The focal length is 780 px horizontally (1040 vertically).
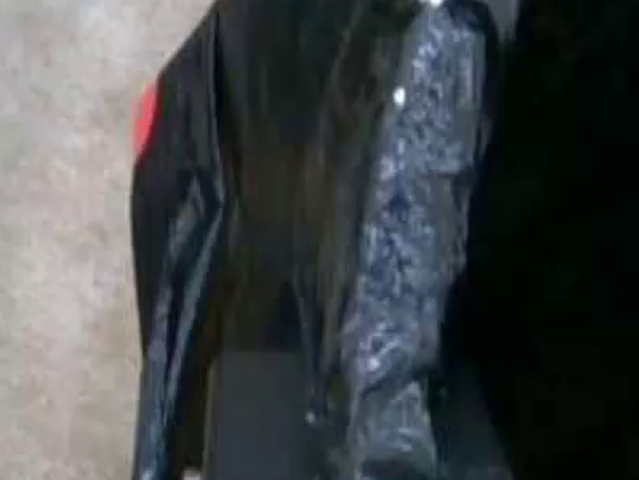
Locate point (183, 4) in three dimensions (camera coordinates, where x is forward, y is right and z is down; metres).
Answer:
(0.814, -0.139, -0.180)

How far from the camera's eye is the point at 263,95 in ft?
0.47

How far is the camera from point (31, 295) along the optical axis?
0.55 metres

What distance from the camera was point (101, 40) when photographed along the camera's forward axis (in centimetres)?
73.3

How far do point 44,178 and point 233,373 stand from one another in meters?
0.54

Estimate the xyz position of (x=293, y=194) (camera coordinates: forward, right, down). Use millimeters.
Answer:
(130, -4, -5)

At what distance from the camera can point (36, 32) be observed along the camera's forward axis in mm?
703

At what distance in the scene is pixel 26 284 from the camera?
553 millimetres

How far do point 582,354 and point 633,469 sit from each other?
3.3 cm

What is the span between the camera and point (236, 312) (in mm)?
141

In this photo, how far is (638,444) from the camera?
0.768 feet

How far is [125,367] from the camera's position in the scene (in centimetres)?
54.7

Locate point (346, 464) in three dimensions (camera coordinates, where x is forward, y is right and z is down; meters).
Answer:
(0.094, 0.003, 0.021)

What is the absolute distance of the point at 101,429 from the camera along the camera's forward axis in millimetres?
514
